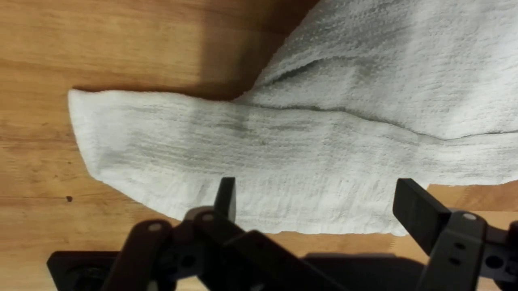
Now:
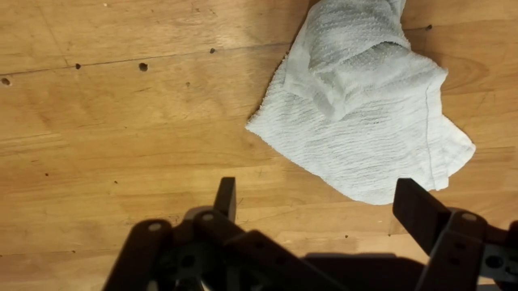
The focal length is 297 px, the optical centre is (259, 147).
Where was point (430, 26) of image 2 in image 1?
out of view
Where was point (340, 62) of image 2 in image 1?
out of view
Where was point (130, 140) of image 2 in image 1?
out of view
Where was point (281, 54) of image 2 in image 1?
out of view
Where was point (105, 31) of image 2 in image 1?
out of view
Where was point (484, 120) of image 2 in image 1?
out of view
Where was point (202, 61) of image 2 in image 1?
out of view
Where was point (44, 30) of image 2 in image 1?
out of view
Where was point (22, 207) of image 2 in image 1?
out of view
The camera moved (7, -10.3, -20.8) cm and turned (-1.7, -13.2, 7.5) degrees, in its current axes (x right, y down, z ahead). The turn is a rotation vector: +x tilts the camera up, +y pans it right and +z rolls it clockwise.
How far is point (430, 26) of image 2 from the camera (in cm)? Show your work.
Same point in image 1: out of view, so can't triangulate
Depth by eye ≈ 27.9 cm
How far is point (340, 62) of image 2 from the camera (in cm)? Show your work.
Same point in image 1: out of view, so can't triangulate
Depth by eye ≈ 29.9 cm
